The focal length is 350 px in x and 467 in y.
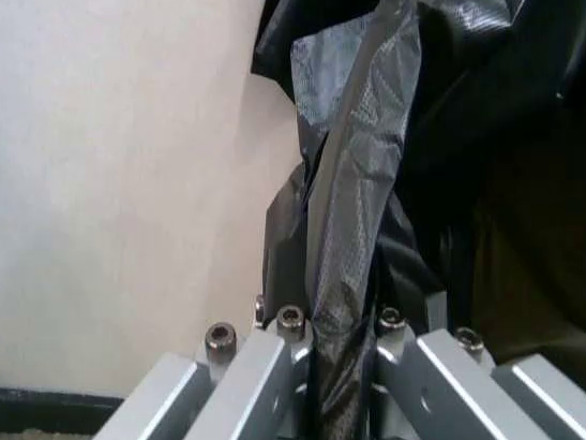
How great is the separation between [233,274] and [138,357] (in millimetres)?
142

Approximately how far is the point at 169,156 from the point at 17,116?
0.123m

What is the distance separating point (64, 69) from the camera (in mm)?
281

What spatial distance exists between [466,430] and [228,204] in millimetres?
316

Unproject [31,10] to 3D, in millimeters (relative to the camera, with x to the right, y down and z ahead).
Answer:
(-198, -119, 262)

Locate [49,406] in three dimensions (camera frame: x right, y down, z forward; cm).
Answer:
(-29.5, 16.9, 40.9)

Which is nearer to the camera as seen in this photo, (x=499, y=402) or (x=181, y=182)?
(x=499, y=402)

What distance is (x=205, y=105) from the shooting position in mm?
318

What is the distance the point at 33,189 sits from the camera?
1.023 feet

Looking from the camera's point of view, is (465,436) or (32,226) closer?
(465,436)

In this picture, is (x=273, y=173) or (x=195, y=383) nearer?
(x=195, y=383)

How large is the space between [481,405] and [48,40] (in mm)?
335

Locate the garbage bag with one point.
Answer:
(350,253)

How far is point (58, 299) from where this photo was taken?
0.359 m

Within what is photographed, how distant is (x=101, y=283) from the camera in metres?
0.363

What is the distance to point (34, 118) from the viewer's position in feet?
0.952

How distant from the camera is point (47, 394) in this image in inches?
15.84

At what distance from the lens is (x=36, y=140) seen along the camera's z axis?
29.7 cm
